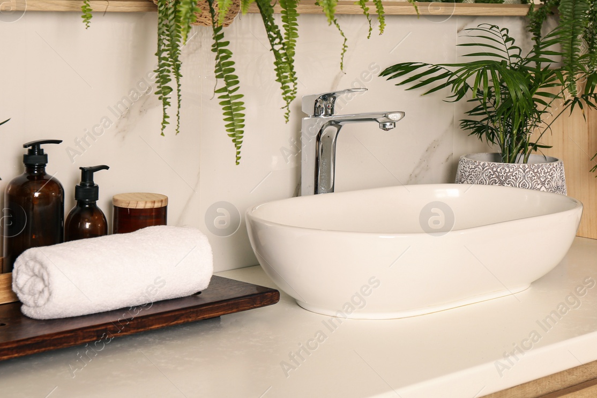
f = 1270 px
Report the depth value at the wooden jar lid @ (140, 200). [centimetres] I'd estimate 189.2 cm.
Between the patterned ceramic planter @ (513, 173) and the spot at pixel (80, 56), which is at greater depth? I'd go with the patterned ceramic planter @ (513, 173).
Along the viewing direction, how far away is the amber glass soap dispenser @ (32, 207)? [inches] It's about 71.6 in away.
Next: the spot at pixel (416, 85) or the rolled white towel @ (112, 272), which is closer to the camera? I'd say the rolled white towel @ (112, 272).
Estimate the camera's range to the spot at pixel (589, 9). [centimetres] Its depth is about 234.7 cm.
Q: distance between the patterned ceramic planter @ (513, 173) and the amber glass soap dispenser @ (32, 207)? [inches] ~33.8 in
